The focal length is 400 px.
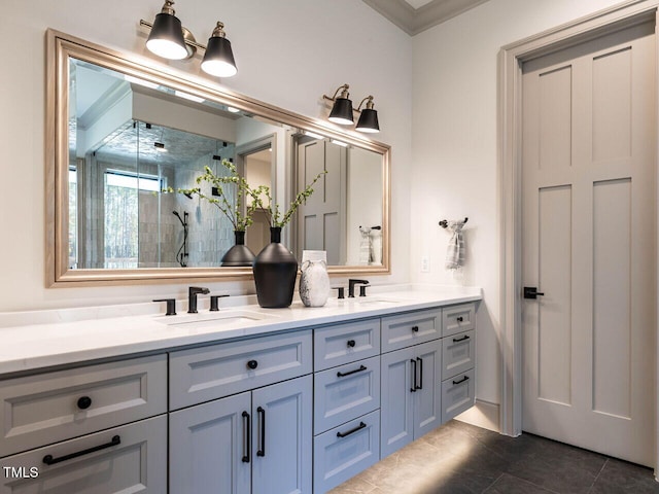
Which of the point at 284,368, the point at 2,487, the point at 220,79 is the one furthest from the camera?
the point at 220,79

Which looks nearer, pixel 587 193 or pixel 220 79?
pixel 220 79

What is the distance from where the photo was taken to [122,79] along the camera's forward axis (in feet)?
5.26

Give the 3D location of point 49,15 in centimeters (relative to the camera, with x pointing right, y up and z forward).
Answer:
(-101, 84, 143)

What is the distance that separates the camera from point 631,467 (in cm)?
209

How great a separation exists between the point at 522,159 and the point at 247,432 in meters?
2.31

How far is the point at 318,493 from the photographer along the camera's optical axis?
1521 millimetres

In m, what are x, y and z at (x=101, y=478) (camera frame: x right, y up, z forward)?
(-0.59, -0.60, 1.03)

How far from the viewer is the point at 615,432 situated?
2.18 meters

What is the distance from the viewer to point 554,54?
96.3 inches

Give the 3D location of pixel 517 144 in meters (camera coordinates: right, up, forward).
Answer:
(1.21, 0.66, 2.54)

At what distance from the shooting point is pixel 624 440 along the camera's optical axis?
7.06ft

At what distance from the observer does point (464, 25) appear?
9.13ft

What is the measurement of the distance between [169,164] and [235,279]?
2.03 ft

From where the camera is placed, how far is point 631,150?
215 centimetres

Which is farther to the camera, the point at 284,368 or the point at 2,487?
the point at 284,368

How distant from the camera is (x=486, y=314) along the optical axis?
261 centimetres

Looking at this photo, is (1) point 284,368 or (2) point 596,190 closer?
(1) point 284,368

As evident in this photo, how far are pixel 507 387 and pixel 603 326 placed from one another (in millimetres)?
668

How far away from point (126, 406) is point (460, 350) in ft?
6.29

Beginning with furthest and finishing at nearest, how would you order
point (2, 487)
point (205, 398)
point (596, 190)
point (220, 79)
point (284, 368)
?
point (596, 190), point (220, 79), point (284, 368), point (205, 398), point (2, 487)

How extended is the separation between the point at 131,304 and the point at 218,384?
1.98 ft

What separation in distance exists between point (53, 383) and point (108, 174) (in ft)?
2.97
